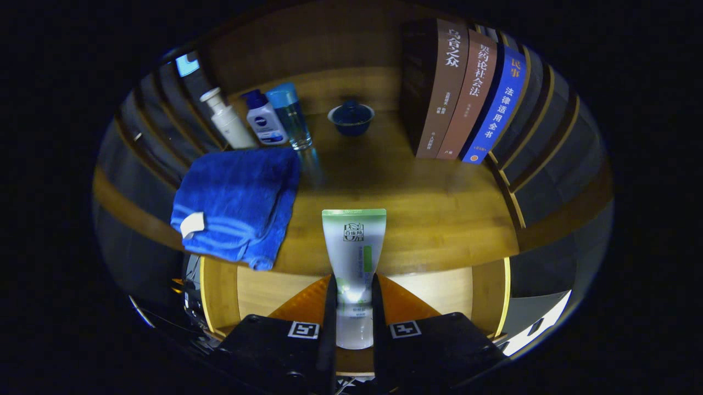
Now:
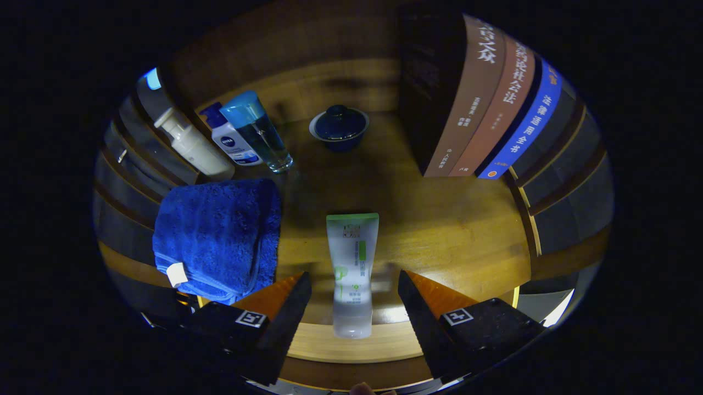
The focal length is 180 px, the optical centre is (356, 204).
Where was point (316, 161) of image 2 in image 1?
[331, 143]
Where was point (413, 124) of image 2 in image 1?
[409, 117]
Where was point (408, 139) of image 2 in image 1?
[405, 131]
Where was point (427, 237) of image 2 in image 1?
[417, 201]
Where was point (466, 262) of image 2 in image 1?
[452, 224]
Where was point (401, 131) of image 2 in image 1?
[401, 125]
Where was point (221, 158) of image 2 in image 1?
[250, 136]
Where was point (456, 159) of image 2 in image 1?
[440, 142]
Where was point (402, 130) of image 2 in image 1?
[401, 124]
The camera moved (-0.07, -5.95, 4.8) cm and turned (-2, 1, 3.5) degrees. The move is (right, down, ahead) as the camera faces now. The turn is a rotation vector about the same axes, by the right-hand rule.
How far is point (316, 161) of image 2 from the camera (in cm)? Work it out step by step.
Match in image 1: (331, 143)
Lens distortion: too large to triangulate
Depth ≈ 23.7 cm
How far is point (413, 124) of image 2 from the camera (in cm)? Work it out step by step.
Match in image 1: (409, 117)
Lens distortion: too large to triangulate
Depth ≈ 20.5 cm
